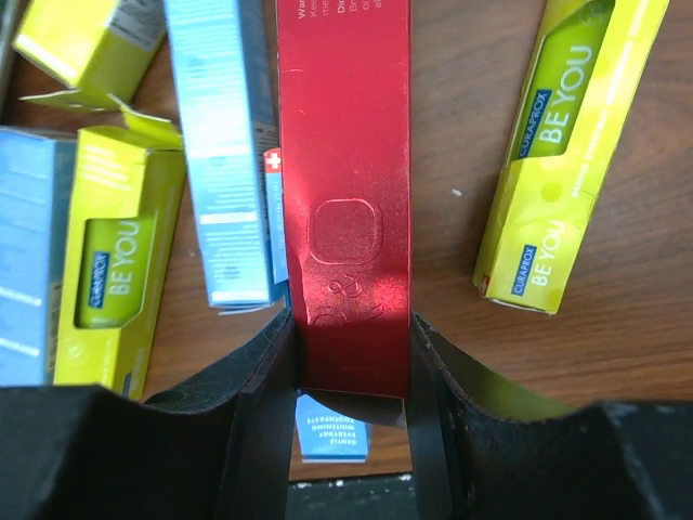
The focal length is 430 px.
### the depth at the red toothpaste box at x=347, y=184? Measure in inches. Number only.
4.8

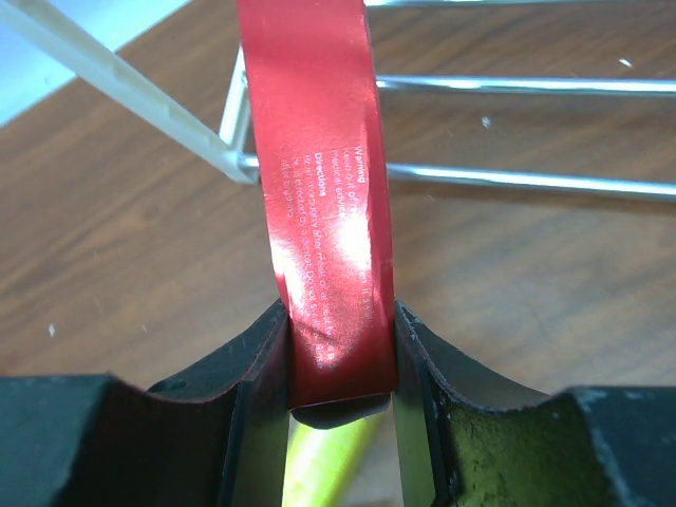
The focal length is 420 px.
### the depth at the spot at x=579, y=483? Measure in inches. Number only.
1.4

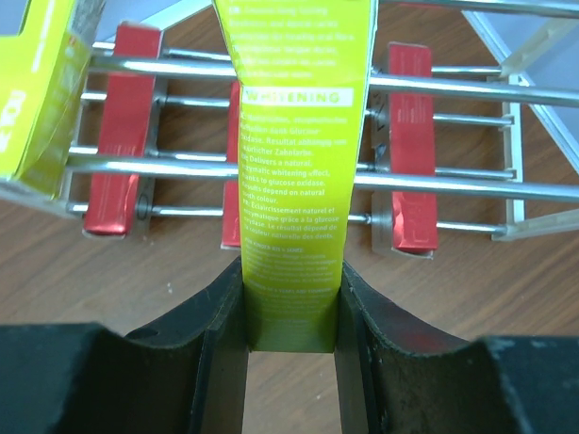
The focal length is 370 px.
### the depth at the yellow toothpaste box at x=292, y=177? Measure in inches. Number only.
3.8

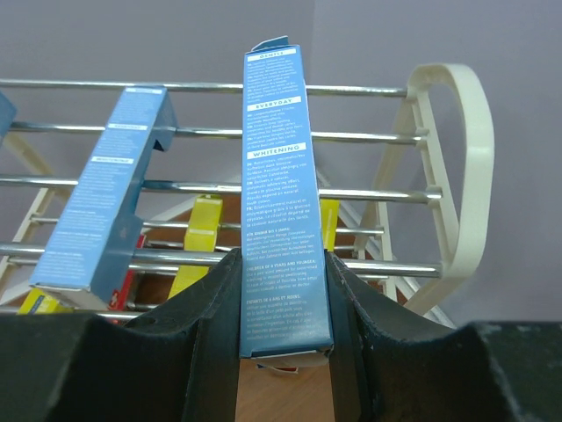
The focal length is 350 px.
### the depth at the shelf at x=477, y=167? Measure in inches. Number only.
7.6

